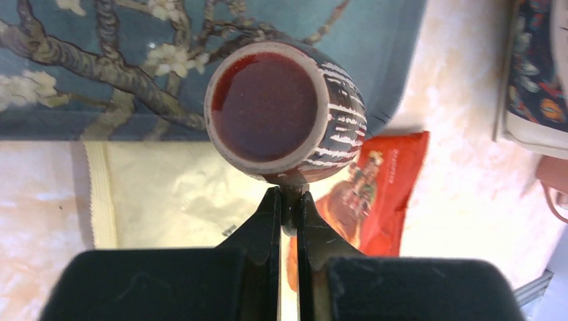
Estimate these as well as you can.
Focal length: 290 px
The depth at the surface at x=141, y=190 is 17.3 centimetres.
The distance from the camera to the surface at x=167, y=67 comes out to 16.9 centimetres.
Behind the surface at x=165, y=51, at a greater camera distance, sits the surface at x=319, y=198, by 7.9 centimetres.
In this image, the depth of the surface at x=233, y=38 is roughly 18.0 centimetres.
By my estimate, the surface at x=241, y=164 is 9.7 centimetres from the camera.
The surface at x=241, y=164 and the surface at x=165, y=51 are 10.8 centimetres apart.
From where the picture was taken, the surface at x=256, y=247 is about 7.8 centimetres away.
